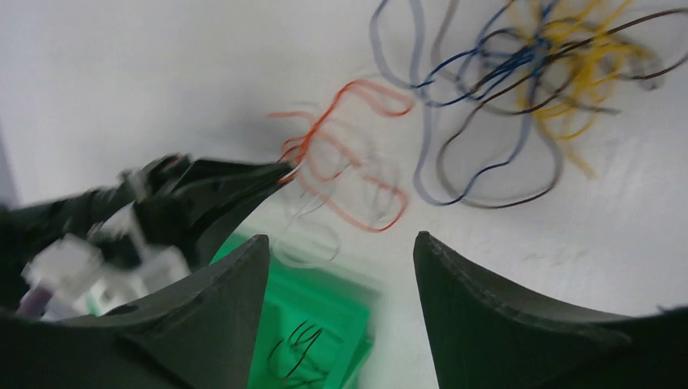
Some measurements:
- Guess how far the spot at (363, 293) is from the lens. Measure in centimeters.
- ~31.9 cm
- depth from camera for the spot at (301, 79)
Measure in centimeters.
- ~28.9 cm
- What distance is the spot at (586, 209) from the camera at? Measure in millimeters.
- ~214 mm
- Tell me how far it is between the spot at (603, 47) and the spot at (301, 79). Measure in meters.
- ~0.204 m
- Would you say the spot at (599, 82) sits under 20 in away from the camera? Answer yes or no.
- Yes
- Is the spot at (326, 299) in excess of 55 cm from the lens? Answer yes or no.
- No
